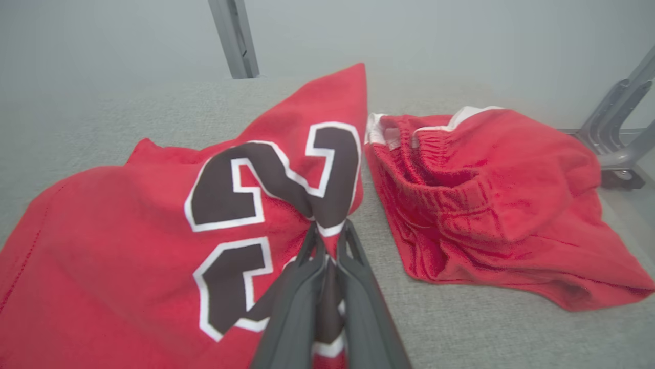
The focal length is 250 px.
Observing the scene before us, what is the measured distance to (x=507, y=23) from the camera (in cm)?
53.1

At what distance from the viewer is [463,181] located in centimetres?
14.0

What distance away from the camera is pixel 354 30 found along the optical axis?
0.547 meters

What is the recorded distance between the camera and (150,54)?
559 mm

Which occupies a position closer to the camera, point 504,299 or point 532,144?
point 504,299

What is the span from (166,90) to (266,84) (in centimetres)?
12.8

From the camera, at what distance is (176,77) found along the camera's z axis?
0.599 metres

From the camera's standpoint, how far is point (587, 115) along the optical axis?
69.6 centimetres

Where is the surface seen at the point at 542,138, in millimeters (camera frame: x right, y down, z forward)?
(161, -49, 182)

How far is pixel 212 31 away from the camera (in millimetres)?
534

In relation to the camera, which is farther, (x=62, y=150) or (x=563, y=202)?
(x=62, y=150)

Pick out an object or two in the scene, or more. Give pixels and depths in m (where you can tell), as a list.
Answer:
- shorts (491, 194): 0.121 m
- garment (128, 230)

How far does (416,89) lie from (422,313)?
0.269 meters

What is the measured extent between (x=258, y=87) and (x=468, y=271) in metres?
0.301

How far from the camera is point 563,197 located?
13.7 cm

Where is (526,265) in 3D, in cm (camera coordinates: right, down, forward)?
(10.6, 3.2, 13.0)

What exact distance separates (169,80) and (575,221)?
76.0 cm

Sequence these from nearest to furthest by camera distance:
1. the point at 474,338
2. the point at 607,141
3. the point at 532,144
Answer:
the point at 474,338 → the point at 532,144 → the point at 607,141
